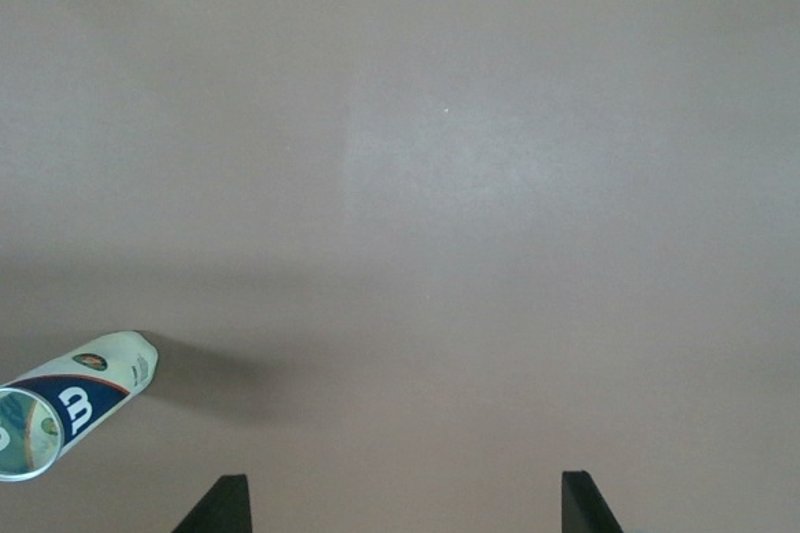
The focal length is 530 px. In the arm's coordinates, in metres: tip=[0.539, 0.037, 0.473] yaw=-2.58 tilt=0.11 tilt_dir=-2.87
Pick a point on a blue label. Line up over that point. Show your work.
Blue label: pixel (80, 399)
Where the gripper would land: (387, 280)
Gap right in the image ≈ -0.279 m
Gap up in the image ≈ -0.082 m
Image right, in the arm's axes = (cos(yaw), sin(yaw)) = (cos(-2.58), sin(-2.58)) = (-0.846, -0.533)
Image up, in the arm's axes = (-sin(yaw), cos(yaw)) = (0.533, -0.846)
Move = gap right × image right + gap up × image up = -0.279 × (-0.846, -0.533) + (-0.082) × (0.533, -0.846) = (0.192, 0.218) m
Target = tip + move = (0.539, 0.037) + (0.192, 0.218) = (0.731, 0.255) m
Length of the move = √(0.192² + 0.218²) = 0.290 m
Lined up before the move (within 0.02 m)? 0.290 ≥ 0.02, so no
